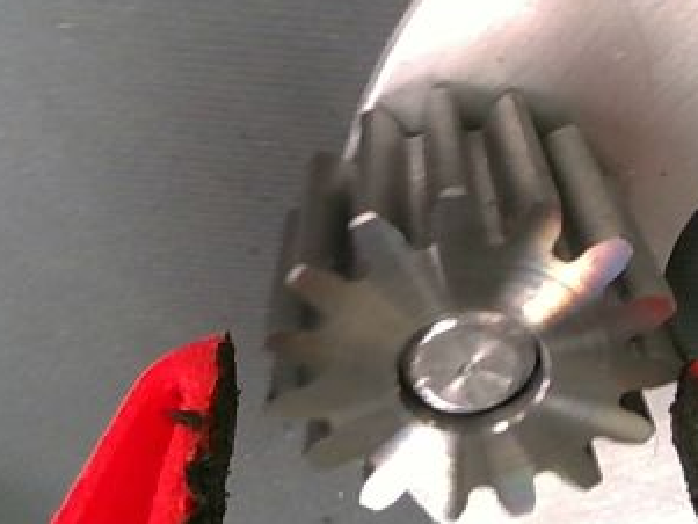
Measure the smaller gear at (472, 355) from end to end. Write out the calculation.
Actual size ≈ 4.9 cm
Edges: (448, 520), (512, 91)
Size in the image = √((512 - 448)² + (520 - 91)²) = 434 px
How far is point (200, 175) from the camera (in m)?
0.117
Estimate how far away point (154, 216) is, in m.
0.120
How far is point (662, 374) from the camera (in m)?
0.094
